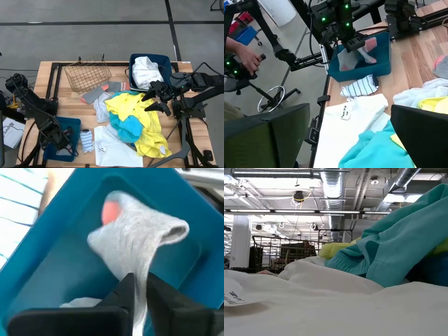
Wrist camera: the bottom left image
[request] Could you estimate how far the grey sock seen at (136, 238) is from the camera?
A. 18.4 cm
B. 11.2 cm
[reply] B
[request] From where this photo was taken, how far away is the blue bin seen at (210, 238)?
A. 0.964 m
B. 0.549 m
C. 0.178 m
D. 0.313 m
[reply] C
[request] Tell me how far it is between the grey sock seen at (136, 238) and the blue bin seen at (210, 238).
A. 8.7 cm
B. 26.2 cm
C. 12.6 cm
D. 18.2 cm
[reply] C
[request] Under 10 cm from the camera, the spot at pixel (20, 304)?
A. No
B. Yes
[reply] A
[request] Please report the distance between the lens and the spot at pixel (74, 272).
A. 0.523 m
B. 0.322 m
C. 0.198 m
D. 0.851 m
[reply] C
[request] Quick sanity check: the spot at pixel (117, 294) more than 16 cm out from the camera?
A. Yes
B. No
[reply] B
